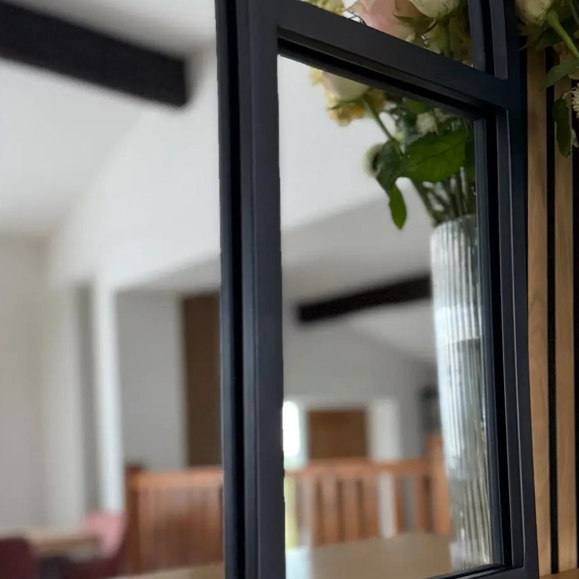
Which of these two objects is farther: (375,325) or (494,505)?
(375,325)

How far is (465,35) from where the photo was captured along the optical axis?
29.5 inches

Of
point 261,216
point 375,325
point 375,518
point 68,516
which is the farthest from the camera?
point 375,325

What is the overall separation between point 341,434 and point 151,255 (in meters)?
2.84

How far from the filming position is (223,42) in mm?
526

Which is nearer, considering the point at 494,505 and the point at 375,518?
the point at 494,505

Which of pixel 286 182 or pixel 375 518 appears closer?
pixel 286 182

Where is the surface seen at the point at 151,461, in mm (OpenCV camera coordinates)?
(-694, 867, 4516)

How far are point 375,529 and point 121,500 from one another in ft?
6.39

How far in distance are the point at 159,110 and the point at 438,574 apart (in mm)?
3596

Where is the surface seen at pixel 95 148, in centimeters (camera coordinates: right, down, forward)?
(-91, -66, 424)

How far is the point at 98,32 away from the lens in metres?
3.57

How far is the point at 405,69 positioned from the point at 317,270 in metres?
4.12

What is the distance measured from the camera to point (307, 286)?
518 cm

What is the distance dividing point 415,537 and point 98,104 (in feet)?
10.6

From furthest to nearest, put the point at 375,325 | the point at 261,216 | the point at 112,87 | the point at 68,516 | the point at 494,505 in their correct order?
the point at 375,325, the point at 68,516, the point at 112,87, the point at 494,505, the point at 261,216

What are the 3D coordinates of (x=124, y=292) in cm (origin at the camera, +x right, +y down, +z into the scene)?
(-82, 1, 448)

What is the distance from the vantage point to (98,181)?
4.45 meters

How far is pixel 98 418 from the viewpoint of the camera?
15.1ft

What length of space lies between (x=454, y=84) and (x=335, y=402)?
18.5 ft

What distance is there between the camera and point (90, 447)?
472 cm

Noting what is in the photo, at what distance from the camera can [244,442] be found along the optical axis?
502 millimetres

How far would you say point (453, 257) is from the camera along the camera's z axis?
2.53 ft
